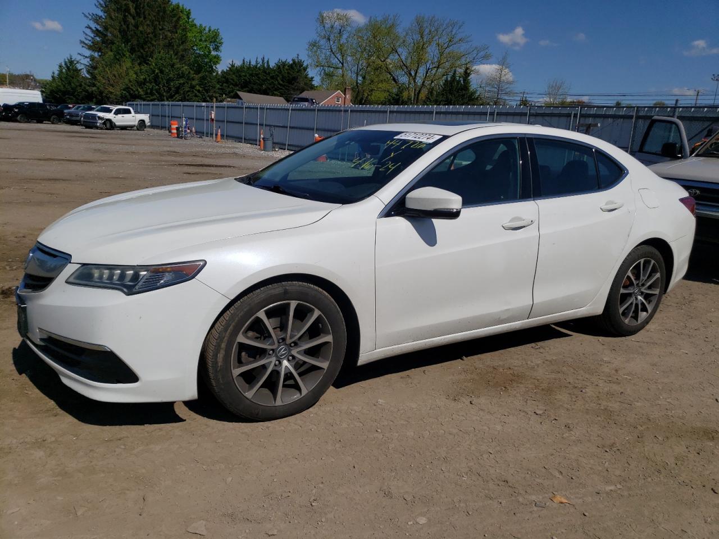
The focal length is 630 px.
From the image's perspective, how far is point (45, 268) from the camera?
3273 millimetres

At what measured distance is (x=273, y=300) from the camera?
3262 mm

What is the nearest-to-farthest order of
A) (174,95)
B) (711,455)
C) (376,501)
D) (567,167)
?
1. (376,501)
2. (711,455)
3. (567,167)
4. (174,95)

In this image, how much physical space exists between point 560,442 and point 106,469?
2.38m

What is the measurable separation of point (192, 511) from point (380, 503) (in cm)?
83

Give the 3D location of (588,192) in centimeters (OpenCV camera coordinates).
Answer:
(170, -57, 464)

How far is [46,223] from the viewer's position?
8.57 metres

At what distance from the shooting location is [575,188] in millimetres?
4598

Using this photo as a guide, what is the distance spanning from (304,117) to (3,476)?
102ft

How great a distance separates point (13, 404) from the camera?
11.5ft

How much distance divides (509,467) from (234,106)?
39.6 metres

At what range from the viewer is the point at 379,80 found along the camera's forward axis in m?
75.0

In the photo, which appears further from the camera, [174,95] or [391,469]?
[174,95]

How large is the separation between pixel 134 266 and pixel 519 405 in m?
2.44

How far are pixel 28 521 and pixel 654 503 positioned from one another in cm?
278

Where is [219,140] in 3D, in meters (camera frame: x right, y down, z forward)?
(-8.79, -8.12, 39.25)

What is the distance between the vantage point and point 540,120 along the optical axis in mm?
21062

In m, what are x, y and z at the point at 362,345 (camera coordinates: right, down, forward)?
(0.02, 0.45, 3.67)

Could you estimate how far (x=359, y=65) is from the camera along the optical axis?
78188 millimetres

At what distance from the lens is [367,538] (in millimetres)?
2598

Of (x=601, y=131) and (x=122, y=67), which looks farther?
(x=122, y=67)

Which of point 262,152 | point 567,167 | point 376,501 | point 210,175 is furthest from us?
point 262,152

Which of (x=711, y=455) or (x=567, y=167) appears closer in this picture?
(x=711, y=455)
